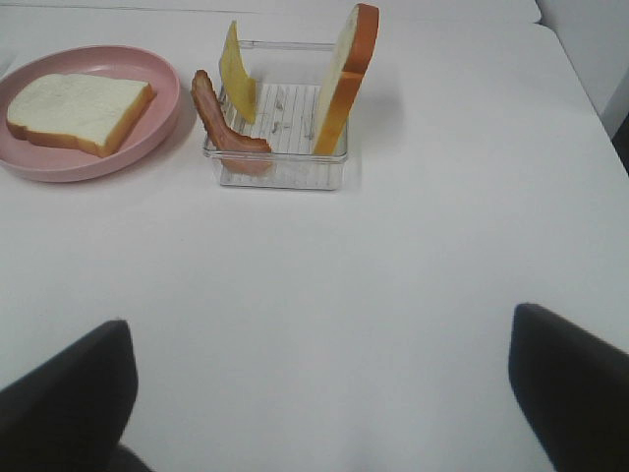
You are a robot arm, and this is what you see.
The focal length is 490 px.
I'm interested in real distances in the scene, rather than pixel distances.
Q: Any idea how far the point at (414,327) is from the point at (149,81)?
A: 412 mm
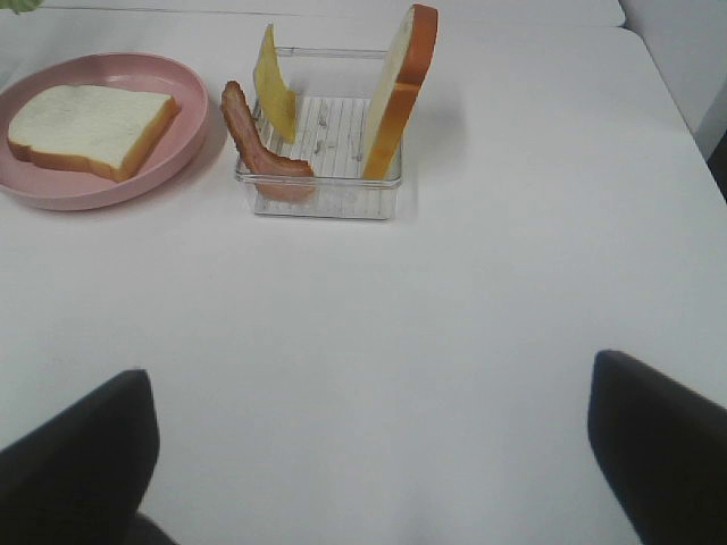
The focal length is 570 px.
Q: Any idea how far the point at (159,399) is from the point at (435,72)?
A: 437 mm
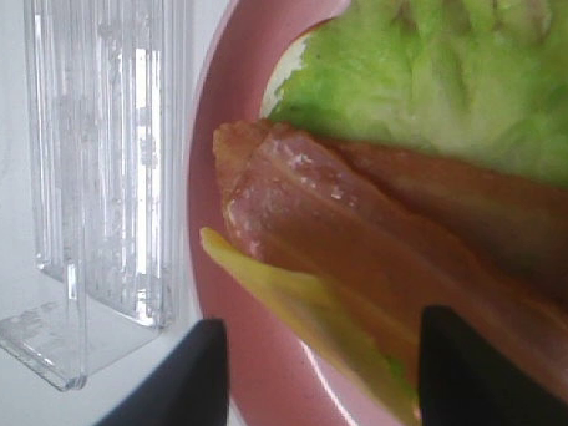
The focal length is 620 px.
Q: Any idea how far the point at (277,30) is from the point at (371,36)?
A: 41 mm
